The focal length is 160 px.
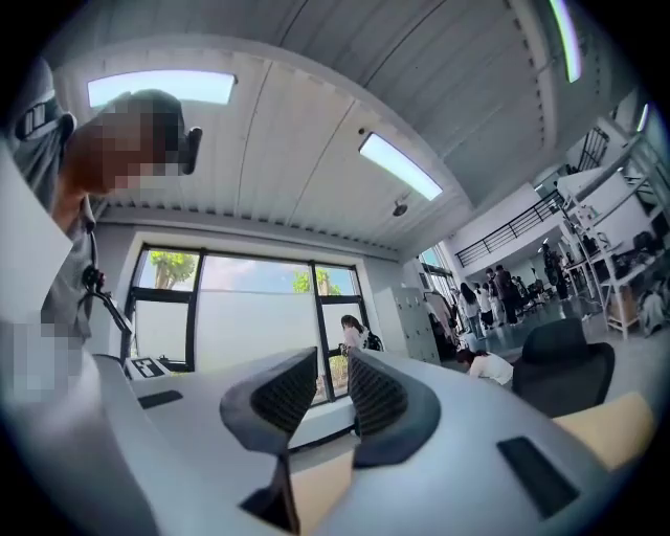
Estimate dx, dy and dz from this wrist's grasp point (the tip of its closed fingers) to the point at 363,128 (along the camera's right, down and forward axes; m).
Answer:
(0.301, -1.445, 1.096)

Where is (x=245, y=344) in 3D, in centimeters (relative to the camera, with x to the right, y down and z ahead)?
(-112.6, 92.9, 178.9)

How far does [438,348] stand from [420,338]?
1.294 metres

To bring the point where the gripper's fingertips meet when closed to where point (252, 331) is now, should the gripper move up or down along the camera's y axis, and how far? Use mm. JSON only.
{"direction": "down", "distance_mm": 726}

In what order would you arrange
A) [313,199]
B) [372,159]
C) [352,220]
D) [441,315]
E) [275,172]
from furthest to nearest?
[441,315]
[352,220]
[313,199]
[275,172]
[372,159]

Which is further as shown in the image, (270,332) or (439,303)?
(439,303)

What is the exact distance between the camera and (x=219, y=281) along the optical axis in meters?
1.939

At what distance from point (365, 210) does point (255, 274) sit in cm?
192.8

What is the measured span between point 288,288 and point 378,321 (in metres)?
1.579

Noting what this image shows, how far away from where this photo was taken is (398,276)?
342.6 centimetres

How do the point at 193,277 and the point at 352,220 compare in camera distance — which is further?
the point at 352,220

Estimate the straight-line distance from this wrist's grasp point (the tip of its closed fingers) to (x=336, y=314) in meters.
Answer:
2.578

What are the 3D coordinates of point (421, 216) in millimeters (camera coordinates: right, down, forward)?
(1604, -1030, 2580)

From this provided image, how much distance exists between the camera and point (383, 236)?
9.872 feet

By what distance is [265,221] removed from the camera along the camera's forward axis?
2159mm

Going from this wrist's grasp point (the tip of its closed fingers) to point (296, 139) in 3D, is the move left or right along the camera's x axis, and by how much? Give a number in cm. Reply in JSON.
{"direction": "left", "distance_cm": 33.9}

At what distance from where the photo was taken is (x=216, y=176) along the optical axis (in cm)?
134.6

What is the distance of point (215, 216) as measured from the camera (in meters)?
1.799

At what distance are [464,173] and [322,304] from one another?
9.902ft

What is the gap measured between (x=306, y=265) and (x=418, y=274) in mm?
3009

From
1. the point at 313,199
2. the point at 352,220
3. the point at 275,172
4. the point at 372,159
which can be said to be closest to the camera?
the point at 372,159

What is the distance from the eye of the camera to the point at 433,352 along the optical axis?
7.531ft

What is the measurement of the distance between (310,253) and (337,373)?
1927 mm

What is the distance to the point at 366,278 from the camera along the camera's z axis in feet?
9.557

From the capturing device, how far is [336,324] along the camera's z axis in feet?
8.258

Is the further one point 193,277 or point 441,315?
point 441,315

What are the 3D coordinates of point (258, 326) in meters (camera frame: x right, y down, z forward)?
(-1.015, 0.722, 1.972)
